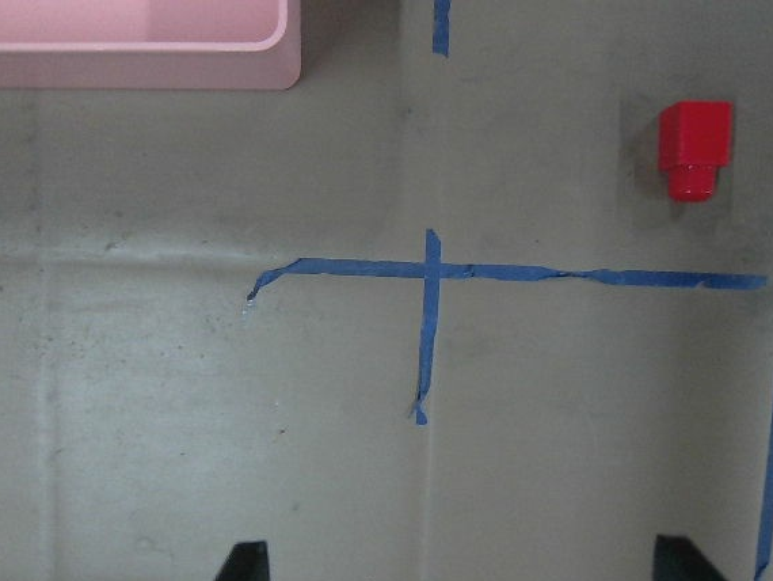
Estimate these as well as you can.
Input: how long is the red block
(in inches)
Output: 2.3 inches
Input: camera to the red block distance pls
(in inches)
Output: 14.6 inches
